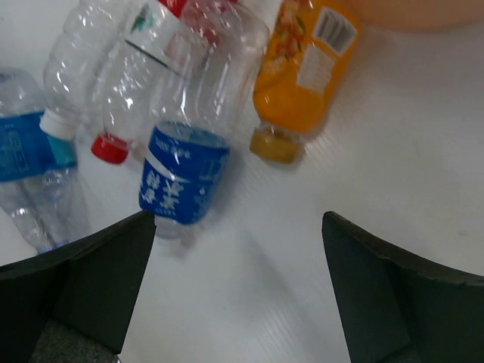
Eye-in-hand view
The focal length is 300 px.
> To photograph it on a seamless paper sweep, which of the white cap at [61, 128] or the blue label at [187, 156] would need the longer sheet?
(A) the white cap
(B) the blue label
B
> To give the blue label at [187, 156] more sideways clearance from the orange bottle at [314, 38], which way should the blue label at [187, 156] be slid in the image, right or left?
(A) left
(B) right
A
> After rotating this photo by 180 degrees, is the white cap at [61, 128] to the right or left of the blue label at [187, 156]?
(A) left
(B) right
B
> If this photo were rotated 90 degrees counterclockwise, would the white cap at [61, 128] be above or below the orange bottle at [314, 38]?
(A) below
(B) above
A
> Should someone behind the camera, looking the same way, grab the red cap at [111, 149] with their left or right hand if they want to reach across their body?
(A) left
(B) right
B
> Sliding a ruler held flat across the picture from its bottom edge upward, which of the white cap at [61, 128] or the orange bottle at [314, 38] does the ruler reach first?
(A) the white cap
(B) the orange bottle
A
